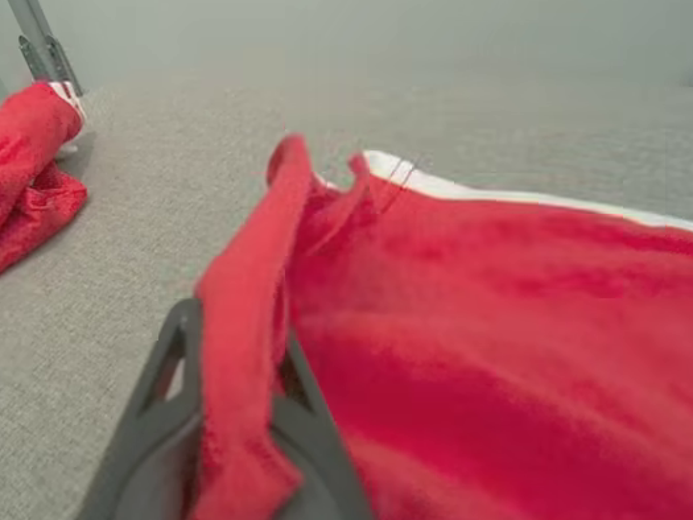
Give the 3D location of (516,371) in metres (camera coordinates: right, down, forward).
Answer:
(0.034, 0.023, 0.145)

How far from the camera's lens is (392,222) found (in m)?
0.189

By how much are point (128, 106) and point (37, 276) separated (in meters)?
0.194

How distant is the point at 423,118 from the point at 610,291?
0.198 metres

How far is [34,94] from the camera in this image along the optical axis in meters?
0.379

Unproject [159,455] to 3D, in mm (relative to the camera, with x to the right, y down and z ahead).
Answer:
(-22, 23, 74)

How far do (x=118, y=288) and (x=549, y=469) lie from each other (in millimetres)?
200

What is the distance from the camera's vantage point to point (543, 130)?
321 mm

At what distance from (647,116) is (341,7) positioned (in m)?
0.510

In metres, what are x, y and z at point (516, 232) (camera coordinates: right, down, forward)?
(0.042, -0.007, 0.180)

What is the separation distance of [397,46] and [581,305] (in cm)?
63.8

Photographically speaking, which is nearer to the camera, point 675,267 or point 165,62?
point 675,267

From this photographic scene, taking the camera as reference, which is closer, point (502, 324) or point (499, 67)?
point (502, 324)

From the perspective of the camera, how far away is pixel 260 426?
78 millimetres

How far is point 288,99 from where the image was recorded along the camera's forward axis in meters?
0.400

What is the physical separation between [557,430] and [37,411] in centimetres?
18.5

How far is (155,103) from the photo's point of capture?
443mm

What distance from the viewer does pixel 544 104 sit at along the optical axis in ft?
1.117

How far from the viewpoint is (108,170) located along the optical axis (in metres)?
0.369

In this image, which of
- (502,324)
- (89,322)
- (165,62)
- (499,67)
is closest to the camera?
(502,324)

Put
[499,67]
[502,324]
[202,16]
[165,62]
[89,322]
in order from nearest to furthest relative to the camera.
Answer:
[502,324] → [89,322] → [499,67] → [202,16] → [165,62]

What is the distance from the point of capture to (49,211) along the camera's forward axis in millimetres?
313

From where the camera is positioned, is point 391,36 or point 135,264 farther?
point 391,36
